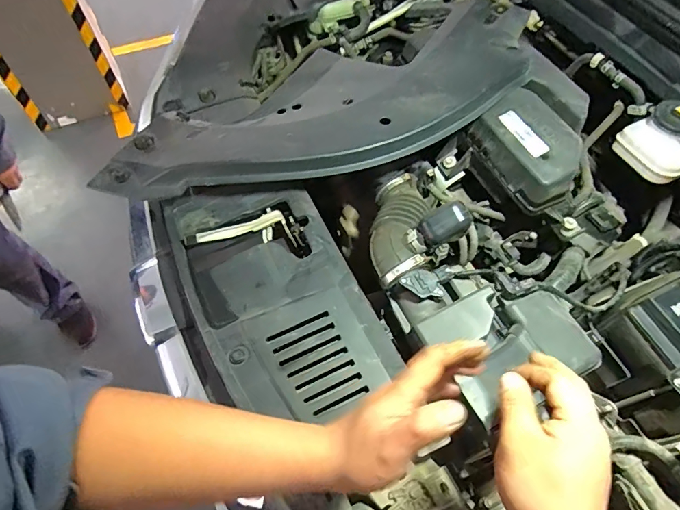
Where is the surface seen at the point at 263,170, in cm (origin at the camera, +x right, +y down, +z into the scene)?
(-11.4, -12.8, 63.7)

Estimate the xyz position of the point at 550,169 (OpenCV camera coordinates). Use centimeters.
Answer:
(31.7, -12.9, 62.8)

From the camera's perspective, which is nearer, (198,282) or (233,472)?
(233,472)

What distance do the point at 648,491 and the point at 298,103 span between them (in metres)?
0.745

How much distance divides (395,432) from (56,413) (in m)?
0.236

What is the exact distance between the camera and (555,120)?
2.197ft

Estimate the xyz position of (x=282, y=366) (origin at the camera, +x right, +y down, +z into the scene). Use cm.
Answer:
(-7.3, 14.3, 54.2)

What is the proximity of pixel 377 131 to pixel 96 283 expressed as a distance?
137.6 cm

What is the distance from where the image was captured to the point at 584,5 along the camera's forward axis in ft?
2.627

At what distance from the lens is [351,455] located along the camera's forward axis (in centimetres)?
32.3

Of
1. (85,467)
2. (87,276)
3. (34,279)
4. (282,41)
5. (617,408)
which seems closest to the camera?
(85,467)

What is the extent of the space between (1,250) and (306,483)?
3.557ft

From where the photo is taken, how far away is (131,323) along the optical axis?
166.3 centimetres

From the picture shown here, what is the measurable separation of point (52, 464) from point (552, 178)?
0.663 metres

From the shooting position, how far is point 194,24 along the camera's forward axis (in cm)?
87.3

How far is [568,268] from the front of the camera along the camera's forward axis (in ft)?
2.228

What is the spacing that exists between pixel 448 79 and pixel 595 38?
1.125 ft

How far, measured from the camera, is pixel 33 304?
129.3cm

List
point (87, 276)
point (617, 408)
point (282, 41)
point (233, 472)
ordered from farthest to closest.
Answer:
point (87, 276) > point (282, 41) > point (617, 408) > point (233, 472)

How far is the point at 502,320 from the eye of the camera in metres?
0.565

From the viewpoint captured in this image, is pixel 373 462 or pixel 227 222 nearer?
pixel 373 462

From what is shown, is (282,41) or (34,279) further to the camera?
(34,279)

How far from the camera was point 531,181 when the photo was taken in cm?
63.6
